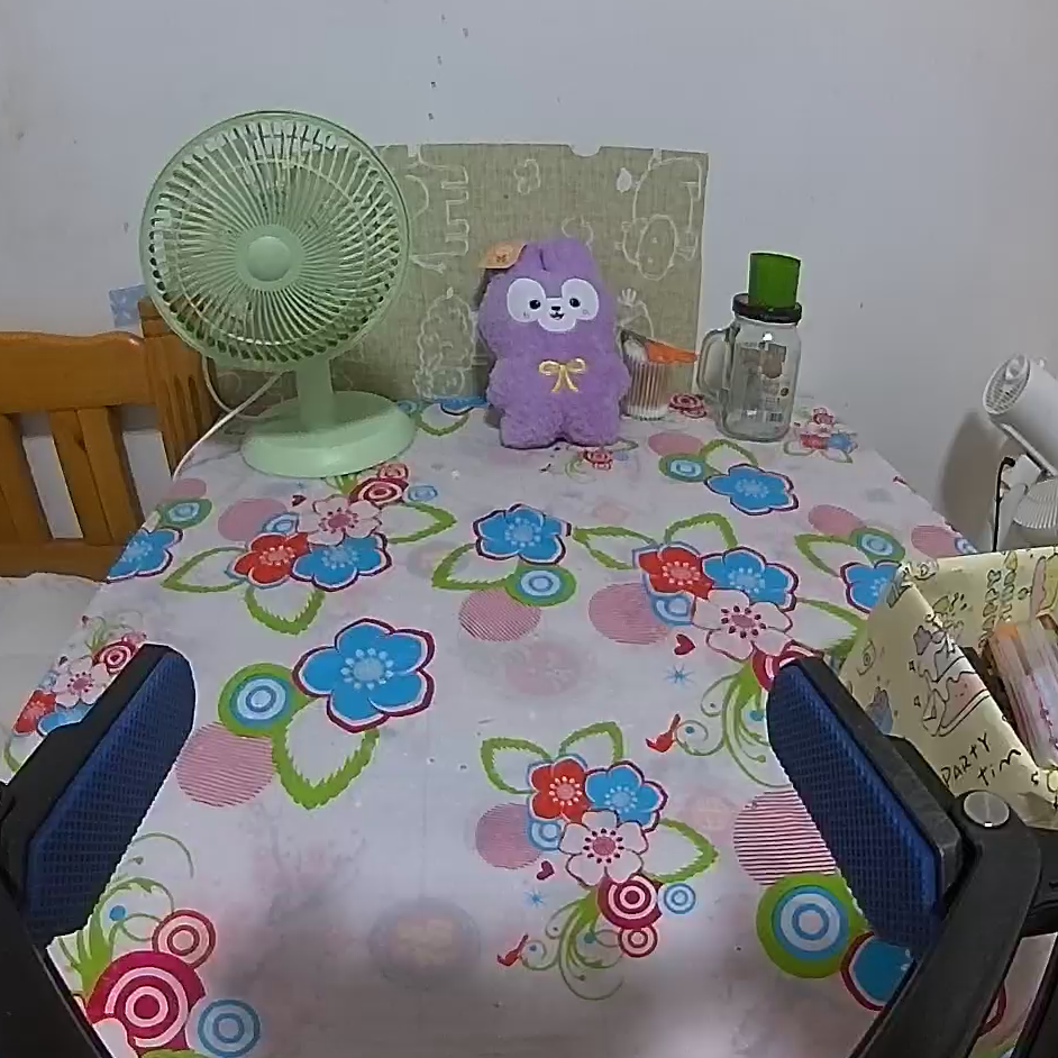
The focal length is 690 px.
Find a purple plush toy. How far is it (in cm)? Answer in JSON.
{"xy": [559, 375], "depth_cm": 64.2}
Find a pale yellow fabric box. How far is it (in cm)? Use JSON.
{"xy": [909, 669], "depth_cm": 27.5}
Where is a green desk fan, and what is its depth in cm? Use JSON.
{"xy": [273, 234], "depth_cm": 47.9}
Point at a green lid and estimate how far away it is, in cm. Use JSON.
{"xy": [772, 274], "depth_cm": 60.7}
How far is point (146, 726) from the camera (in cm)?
8.8
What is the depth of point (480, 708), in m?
0.368
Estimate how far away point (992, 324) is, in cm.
76.4
